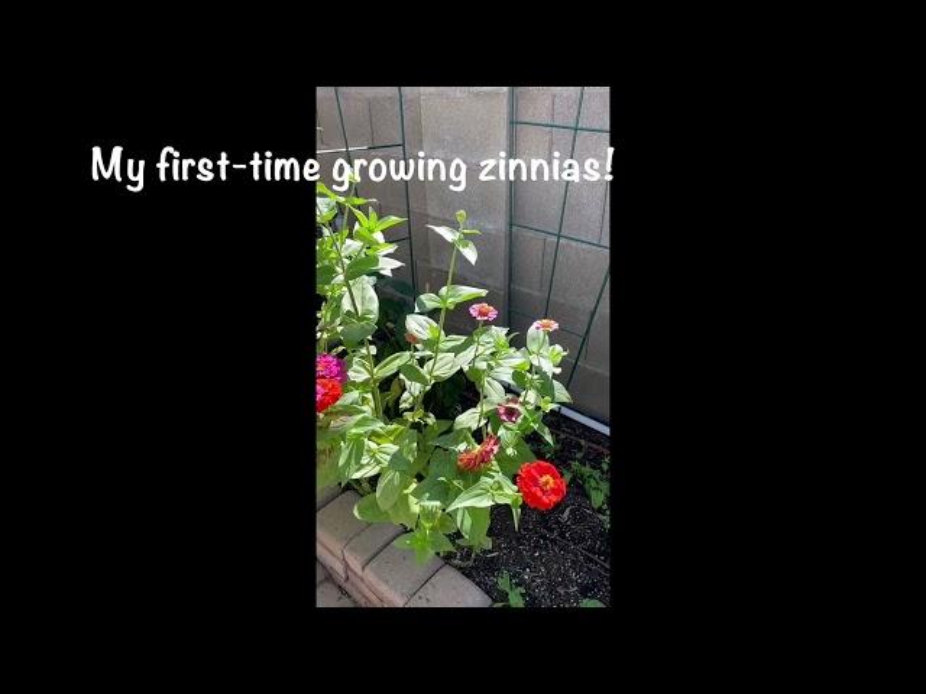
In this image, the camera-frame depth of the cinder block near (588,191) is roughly 1156 millimetres.
